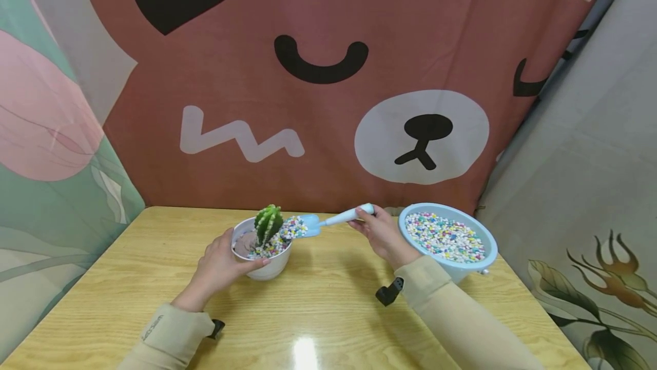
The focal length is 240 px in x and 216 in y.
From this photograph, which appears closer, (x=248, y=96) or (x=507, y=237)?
(x=248, y=96)

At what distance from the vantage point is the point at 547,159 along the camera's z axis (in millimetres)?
551

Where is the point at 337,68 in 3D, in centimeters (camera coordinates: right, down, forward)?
(2.3, -26.3, 49.2)

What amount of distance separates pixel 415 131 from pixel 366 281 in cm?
40.6

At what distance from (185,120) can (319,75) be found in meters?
0.314

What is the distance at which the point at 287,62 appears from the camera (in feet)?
1.549

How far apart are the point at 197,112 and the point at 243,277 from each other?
0.415 metres

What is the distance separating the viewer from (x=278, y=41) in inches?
17.49

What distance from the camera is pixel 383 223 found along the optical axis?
44.4cm

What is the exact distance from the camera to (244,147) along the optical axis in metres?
0.582

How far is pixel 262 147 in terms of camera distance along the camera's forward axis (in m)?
0.584

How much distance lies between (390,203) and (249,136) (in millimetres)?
462

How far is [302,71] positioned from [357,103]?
140 millimetres

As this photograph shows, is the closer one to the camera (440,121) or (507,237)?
(440,121)

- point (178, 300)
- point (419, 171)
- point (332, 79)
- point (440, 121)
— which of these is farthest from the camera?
point (419, 171)

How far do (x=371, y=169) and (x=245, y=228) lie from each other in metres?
0.354

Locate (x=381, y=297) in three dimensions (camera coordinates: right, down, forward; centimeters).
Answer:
(9.6, 21.4, 41.7)

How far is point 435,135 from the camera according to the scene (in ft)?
1.913

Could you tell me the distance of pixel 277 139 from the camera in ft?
1.891

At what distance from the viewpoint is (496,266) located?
0.634 metres

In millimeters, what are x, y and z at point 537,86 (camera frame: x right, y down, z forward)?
(506, -261, 580)

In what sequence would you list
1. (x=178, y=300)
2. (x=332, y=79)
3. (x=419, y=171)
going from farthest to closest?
1. (x=419, y=171)
2. (x=332, y=79)
3. (x=178, y=300)
